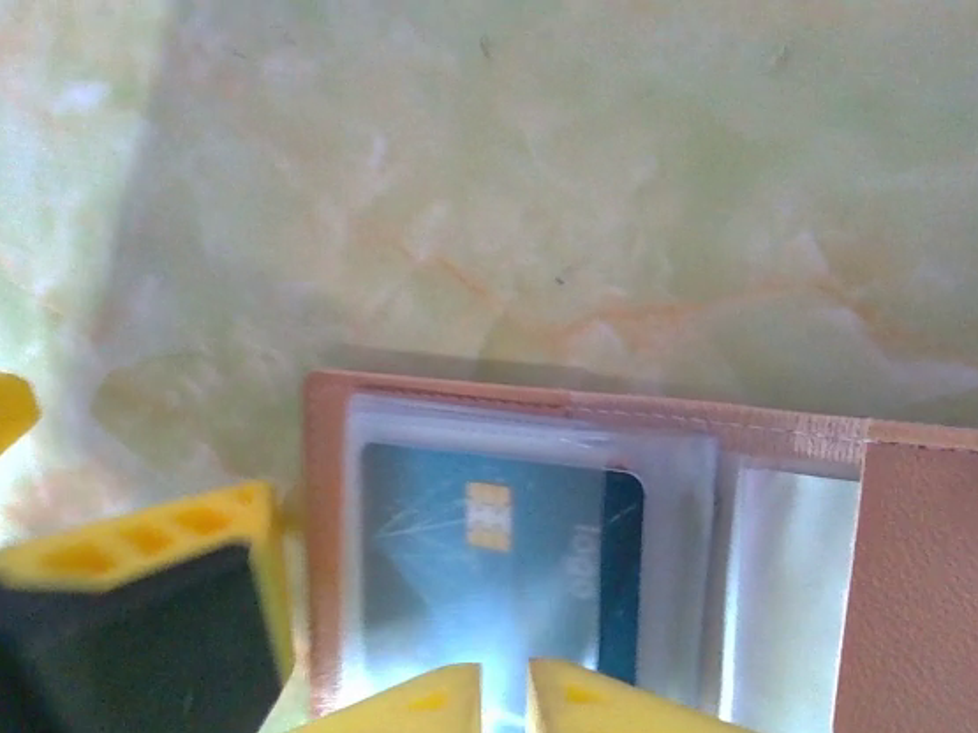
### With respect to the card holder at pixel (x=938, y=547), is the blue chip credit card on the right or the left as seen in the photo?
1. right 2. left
2.

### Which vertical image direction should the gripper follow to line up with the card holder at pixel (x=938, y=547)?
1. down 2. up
2.

